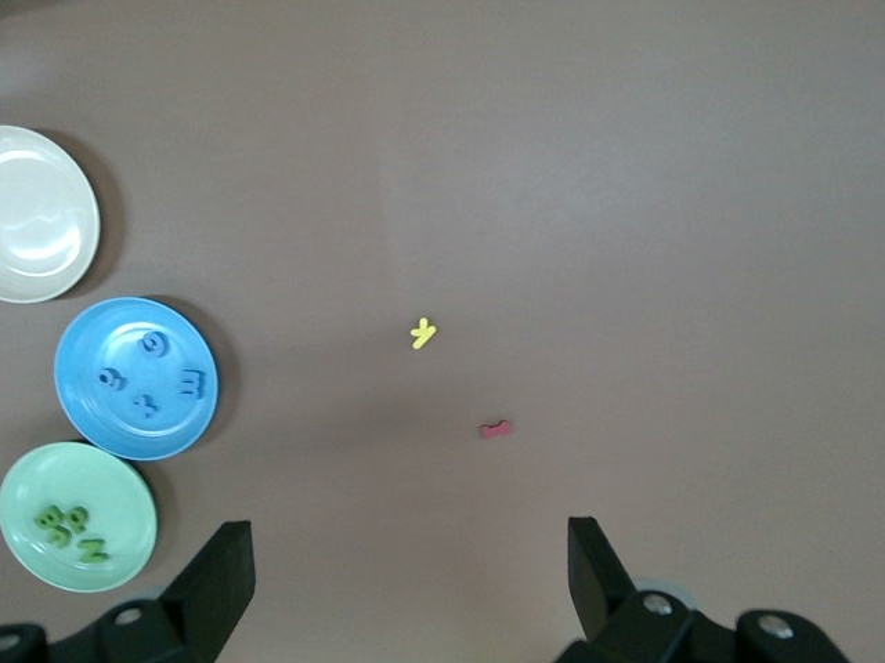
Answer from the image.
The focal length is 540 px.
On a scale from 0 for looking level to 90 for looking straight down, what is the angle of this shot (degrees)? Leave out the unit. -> 81
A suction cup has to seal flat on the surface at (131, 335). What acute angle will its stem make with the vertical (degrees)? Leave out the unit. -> 2
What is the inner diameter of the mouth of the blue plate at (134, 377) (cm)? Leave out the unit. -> 18.0
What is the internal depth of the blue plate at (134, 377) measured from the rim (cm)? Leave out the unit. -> 1.9
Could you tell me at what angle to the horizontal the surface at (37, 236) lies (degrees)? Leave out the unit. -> 2
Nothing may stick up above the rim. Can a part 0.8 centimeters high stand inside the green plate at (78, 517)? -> yes
